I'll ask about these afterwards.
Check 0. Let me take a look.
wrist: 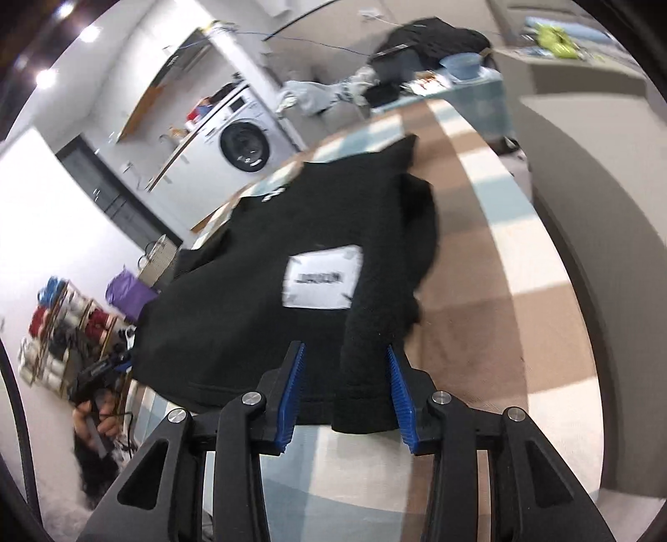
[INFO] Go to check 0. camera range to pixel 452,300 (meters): 0.167
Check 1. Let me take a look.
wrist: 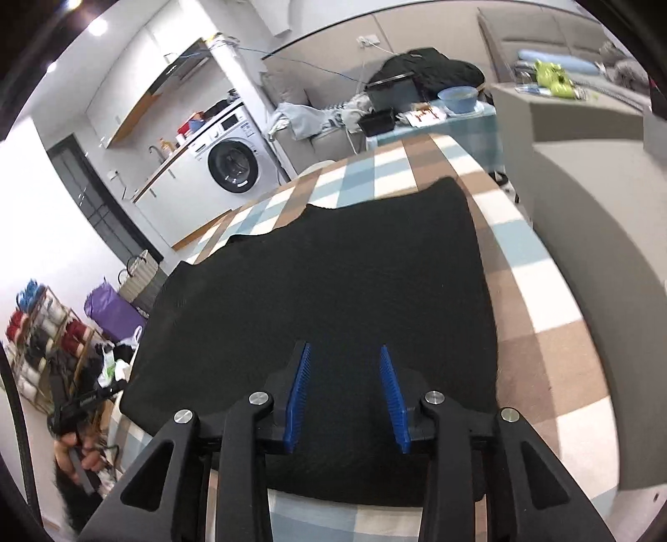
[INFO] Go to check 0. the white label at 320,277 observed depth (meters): 0.217
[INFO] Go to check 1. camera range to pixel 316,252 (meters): 0.302
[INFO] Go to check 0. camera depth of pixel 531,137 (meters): 0.189
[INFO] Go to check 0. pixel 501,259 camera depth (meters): 0.162
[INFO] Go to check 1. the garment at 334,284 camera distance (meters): 0.254
